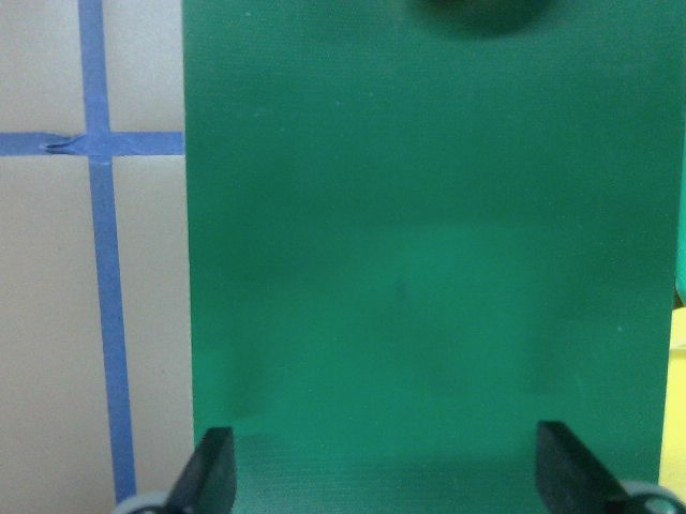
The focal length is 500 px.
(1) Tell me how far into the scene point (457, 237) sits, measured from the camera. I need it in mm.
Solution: 150 mm
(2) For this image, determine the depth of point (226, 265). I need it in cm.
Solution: 15.0 cm
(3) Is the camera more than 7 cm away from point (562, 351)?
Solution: yes
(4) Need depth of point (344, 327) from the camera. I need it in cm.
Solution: 15.2 cm
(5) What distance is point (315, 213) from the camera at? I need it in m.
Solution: 0.149 m
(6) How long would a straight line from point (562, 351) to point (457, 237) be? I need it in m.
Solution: 0.049 m
